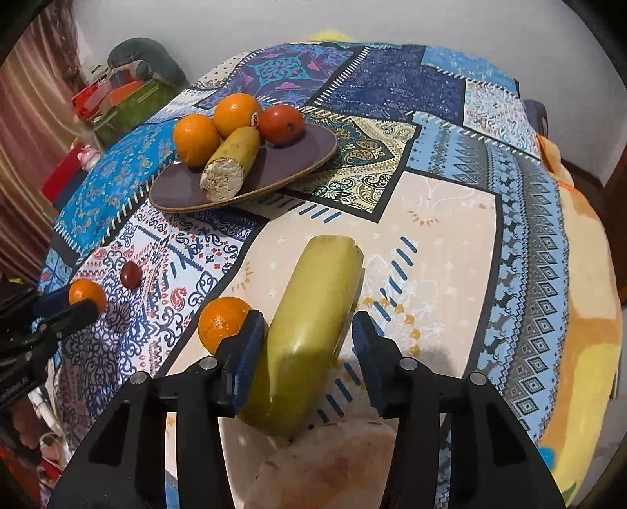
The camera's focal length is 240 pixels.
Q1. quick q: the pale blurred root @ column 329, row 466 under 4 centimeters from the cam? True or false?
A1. false

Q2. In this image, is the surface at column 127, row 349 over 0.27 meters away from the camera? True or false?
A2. false

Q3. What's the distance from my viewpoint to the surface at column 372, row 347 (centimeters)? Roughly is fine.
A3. 9 centimeters

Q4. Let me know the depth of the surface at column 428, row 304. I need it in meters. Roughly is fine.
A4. 0.13 meters

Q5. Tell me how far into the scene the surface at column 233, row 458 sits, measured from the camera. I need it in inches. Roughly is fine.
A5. 4 inches

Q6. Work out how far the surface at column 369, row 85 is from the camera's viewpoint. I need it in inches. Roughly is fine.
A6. 12 inches

